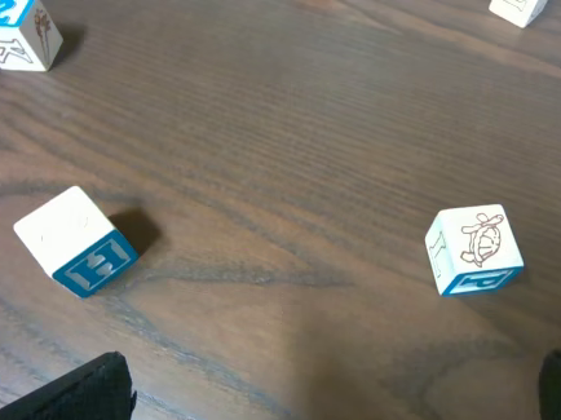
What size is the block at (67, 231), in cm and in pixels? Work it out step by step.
True size: about 4.1 cm
Endpoints: (46, 203), (105, 282)
Size in the image = sqrt((105 - 46)^2 + (282 - 203)^2) = 99 px
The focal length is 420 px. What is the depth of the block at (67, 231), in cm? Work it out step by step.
Distance = focal length * true size / size in the image = 420 * 4.1 / 99 = 17.4 cm
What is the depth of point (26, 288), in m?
0.189
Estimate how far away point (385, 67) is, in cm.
26.2
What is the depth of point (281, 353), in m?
0.180
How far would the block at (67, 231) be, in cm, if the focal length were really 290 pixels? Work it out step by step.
Distance = focal length * true size / size in the image = 290 * 4.1 / 99 = 12.0 cm
